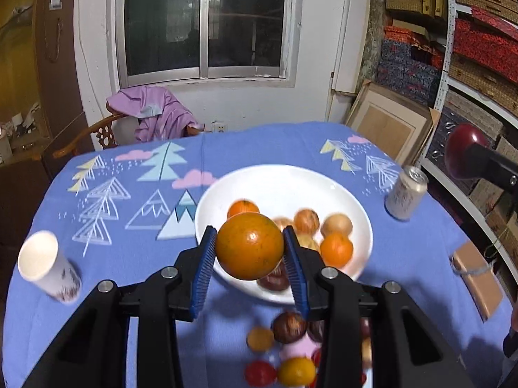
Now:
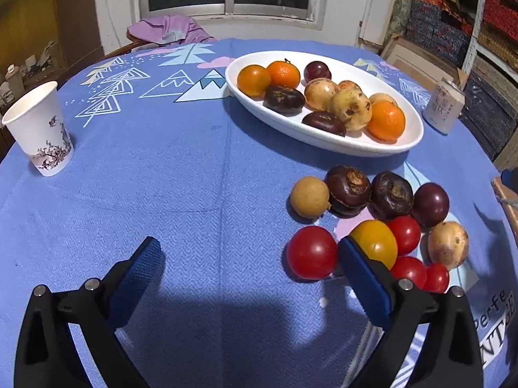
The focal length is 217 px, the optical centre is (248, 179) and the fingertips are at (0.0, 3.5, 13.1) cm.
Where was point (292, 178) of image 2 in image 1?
[250, 319]
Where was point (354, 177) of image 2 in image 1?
[293, 323]
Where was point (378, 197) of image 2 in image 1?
[313, 330]
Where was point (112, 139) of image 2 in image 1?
[111, 278]
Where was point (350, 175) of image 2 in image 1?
[290, 321]
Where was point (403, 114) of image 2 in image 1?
[352, 245]
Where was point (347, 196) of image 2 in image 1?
[287, 337]
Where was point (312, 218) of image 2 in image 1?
[261, 351]
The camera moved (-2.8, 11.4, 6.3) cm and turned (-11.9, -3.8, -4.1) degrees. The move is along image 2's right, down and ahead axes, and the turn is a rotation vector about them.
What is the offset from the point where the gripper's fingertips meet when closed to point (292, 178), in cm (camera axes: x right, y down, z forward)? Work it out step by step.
In image 1: (250, 319)
Lens distortion: too large to triangulate
Estimated depth ≈ 17.4 cm
Right of the camera = (x − centre x) × depth ÷ focal length = (292 − 248) × 17.4 ÷ 217 = 3.5 cm
Down from the camera = (y − centre y) × depth ÷ focal length = (178 − 179) × 17.4 ÷ 217 = -0.1 cm
Offset = (right, down, depth) − fingertips = (3.5, -0.1, 17.4) − (0.0, 3.5, 13.1) = (3.5, -3.6, 4.3) cm
Between the fingers? no
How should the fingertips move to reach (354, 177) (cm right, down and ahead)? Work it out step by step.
In image 1: (293, 323)
Lens distortion: too large to triangulate
Estimated depth ≈ 14.8 cm
Right of the camera ≈ 7.9 cm
Down from the camera ≈ -0.1 cm
Offset = (right, down, depth) − fingertips = (7.9, -0.1, 14.8) − (0.0, 3.5, 13.1) = (7.9, -3.6, 1.7) cm
Between the fingers? no
